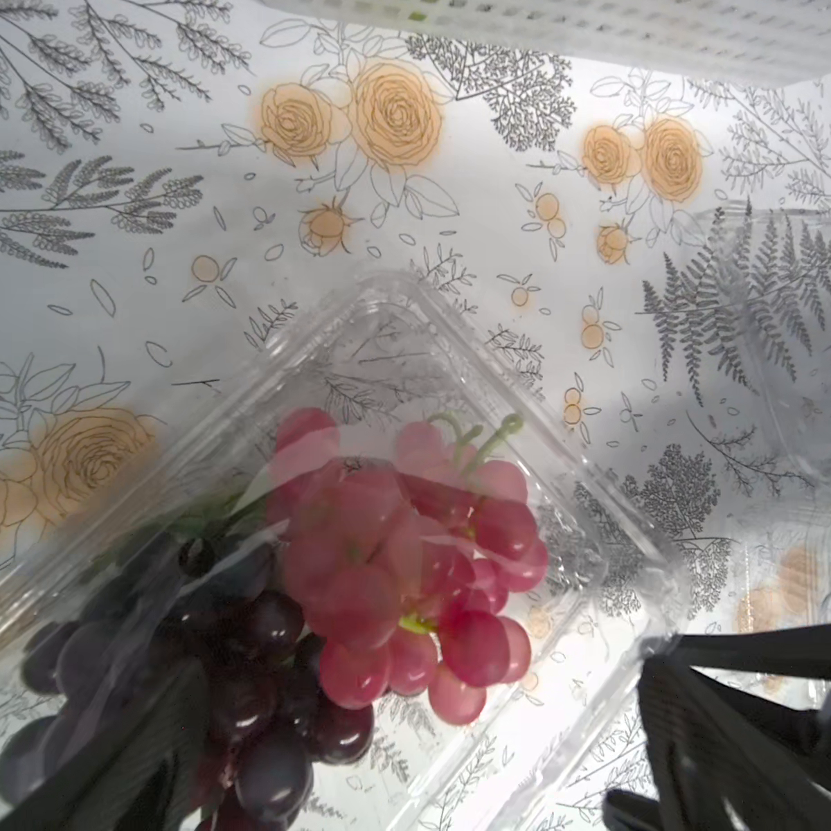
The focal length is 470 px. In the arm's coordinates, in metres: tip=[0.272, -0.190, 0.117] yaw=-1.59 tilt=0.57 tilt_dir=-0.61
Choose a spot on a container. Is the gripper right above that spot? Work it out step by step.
Container: at (379, 361)
Where the gripper would land: (333, 544)
Gap right in the image ≈ 0.020 m
Gap up in the image ≈ 0.070 m
Image right, in the arm's axes = (cos(yaw), sin(yaw)) = (cos(-1.59), sin(-1.59)) = (-0.019, -1.000)
Image up, in the arm's axes = (-sin(yaw), cos(yaw)) = (1.000, -0.019)
Move = gap right × image right + gap up × image up = 0.020 × (-0.019, -1.000) + 0.070 × (1.000, -0.019) = (0.070, -0.021) m
Goal = tip + move = (0.272, -0.190) + (0.070, -0.021) = (0.342, -0.211) m
Distance to move = √(0.070² + (-0.021)²) = 0.073 m
Lined up (within 0.02 m)? 0.073 ≥ 0.02, so no
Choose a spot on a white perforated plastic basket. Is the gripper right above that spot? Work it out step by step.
White perforated plastic basket: at (749, 41)
Where the gripper would land: (333, 544)
Gap right in the image ≈ 0.161 m
Gap up in the image ≈ 0.192 m
Image right, in the arm's axes = (cos(yaw), sin(yaw)) = (cos(-1.59), sin(-1.59)) = (-0.019, -1.000)
Image up, in the arm's axes = (-sin(yaw), cos(yaw)) = (1.000, -0.019)
Move = gap right × image right + gap up × image up = 0.161 × (-0.019, -1.000) + 0.192 × (1.000, -0.019) = (0.189, -0.165) m
Goal = tip + move = (0.272, -0.190) + (0.189, -0.165) = (0.461, -0.355) m
Distance to move = √(0.189² + (-0.165)²) = 0.251 m
Lined up (within 0.02 m)? 0.251 ≥ 0.02, so no
